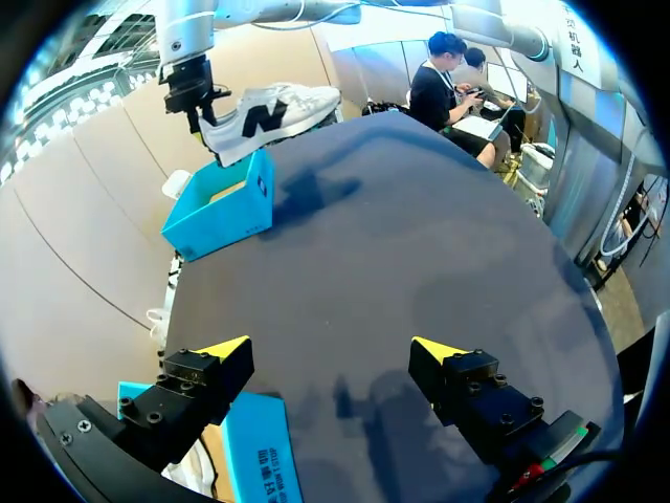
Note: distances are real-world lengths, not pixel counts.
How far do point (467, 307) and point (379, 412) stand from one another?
21.3cm

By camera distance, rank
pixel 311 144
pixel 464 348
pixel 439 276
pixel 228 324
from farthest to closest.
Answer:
pixel 311 144, pixel 228 324, pixel 439 276, pixel 464 348

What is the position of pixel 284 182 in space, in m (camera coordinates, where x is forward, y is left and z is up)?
(0.695, 0.160, 0.245)

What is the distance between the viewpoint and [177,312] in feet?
1.54

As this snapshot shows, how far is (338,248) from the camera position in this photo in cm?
45.6

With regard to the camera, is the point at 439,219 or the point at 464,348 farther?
the point at 439,219

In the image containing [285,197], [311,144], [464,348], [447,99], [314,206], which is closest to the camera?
[464,348]

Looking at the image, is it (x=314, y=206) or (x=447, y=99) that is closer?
(x=314, y=206)

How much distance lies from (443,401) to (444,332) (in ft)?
0.87

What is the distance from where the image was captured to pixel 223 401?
0.223 feet

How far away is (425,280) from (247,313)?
0.34 meters

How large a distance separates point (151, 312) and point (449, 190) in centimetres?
181.7

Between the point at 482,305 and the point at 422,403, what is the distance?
7.25 inches

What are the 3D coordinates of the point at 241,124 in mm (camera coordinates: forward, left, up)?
(334, 170, 247)

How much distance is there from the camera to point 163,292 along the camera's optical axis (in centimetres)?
156.7

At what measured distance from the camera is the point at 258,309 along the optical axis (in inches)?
16.29

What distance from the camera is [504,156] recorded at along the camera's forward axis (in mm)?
1061

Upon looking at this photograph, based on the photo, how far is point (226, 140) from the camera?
34.8cm

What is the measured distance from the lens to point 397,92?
67.62 inches

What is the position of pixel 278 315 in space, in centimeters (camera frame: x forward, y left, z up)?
(39.4, 10.0, -11.0)

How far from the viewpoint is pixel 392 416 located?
242 millimetres

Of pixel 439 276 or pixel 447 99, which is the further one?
pixel 447 99

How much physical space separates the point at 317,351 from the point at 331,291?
112 millimetres
